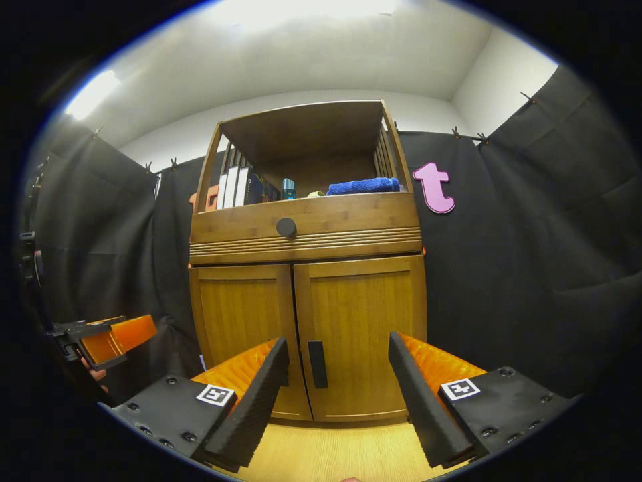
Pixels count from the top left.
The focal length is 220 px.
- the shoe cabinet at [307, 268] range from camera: 45 centimetres
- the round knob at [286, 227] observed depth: 44 centimetres
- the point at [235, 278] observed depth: 46 centimetres
